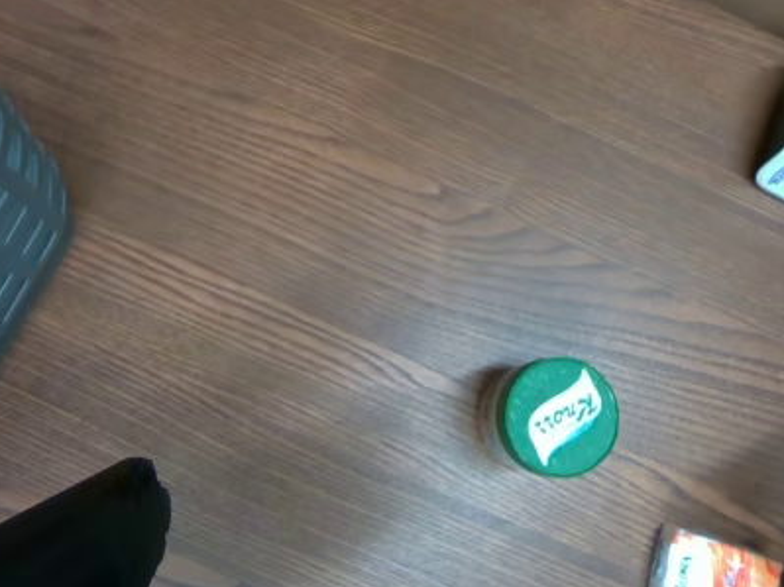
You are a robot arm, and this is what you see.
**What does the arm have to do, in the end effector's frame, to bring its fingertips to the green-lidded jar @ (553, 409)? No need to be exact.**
It's 4 centimetres right, 15 centimetres down and 21 centimetres forward in the gripper's frame.

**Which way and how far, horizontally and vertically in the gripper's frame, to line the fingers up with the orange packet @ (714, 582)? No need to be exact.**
The alignment correction needed for the orange packet @ (714, 582) in the gripper's own frame is 15 centimetres right and 28 centimetres down.

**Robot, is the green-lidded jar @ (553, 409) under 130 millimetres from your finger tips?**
no

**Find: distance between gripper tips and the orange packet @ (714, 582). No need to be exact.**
I'd put it at 38 centimetres.

